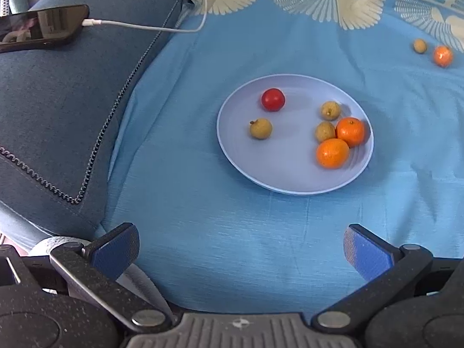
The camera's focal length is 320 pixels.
- Hauling the phone over to the big orange located at x=333, y=151, which side of the phone is the leading side, right or left?
- right
- Suppose I flip the picture like a mirror. Where does the red tomato located at x=272, y=99 land relative to the phone: right or left?
- left
- Would someone be mistaken to describe the big orange located at x=333, y=151 as smaller than the pale blue plate located at x=281, y=162?
- no
- A card covers exactly one half of the image, right or left. Which half must it be if the big orange located at x=333, y=151 is hidden?
- right
- Measuring in pixels up from the bottom edge of the photo, is the phone at a lesser height than the red tomato located at x=272, y=99?
- no
